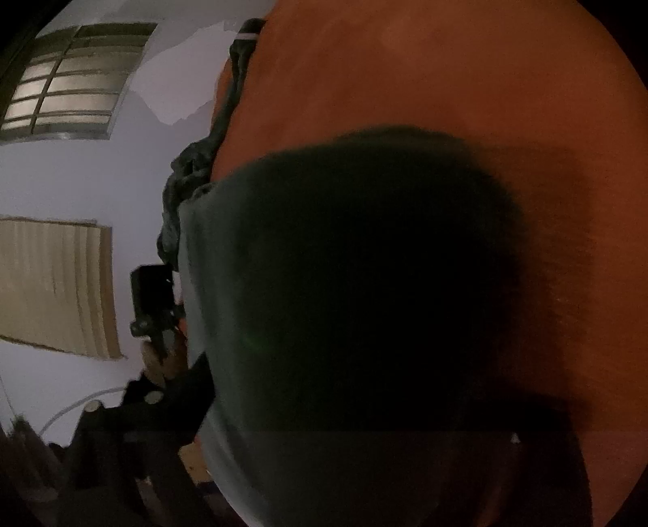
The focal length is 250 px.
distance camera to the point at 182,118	71 centimetres
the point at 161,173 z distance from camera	77 centimetres
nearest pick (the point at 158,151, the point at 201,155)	the point at 201,155
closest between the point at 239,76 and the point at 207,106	the point at 239,76
